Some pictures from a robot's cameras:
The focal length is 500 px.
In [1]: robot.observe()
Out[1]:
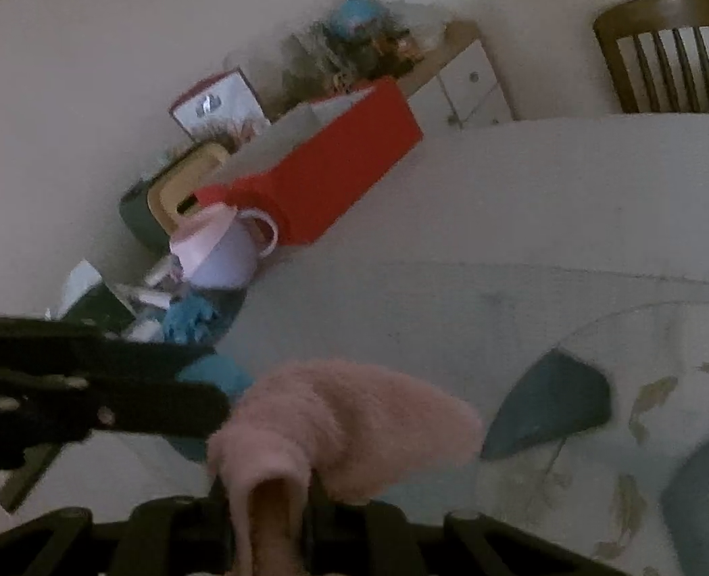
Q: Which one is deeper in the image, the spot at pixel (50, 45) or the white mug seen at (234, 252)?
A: spot at pixel (50, 45)
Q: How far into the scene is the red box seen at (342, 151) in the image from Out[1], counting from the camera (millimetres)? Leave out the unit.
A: 629
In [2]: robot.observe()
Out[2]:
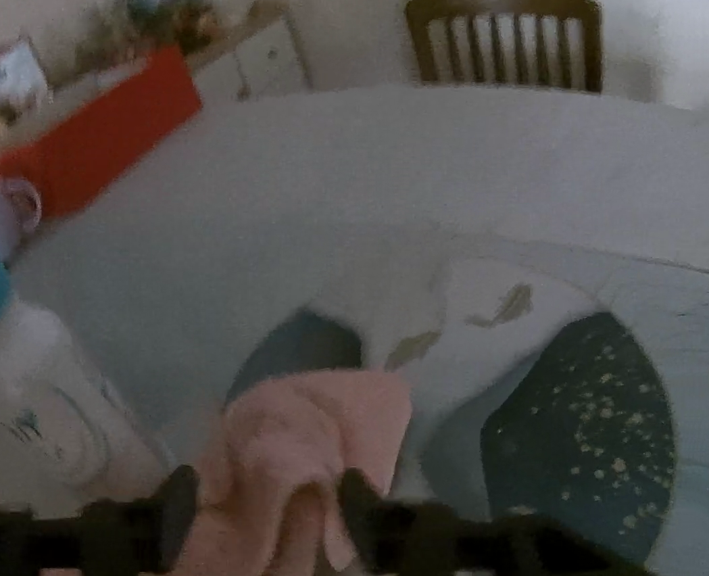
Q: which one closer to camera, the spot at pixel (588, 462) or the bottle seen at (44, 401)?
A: bottle seen at (44, 401)
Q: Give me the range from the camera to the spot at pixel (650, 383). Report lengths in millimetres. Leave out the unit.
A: 241
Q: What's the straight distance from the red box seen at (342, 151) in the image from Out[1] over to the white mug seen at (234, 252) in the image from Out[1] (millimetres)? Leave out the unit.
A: 192
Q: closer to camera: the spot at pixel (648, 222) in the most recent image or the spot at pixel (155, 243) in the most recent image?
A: spot at pixel (648, 222) in the most recent image
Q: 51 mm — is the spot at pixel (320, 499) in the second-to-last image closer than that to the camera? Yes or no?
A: no
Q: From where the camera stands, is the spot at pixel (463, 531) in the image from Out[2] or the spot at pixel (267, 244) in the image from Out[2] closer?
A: spot at pixel (463, 531) in the image from Out[2]
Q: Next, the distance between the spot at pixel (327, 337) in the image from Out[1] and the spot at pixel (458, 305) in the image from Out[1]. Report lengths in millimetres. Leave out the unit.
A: 122
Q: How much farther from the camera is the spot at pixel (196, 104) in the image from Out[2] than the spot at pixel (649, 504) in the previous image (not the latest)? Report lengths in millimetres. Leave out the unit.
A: 476
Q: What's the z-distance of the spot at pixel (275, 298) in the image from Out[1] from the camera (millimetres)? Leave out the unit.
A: 550
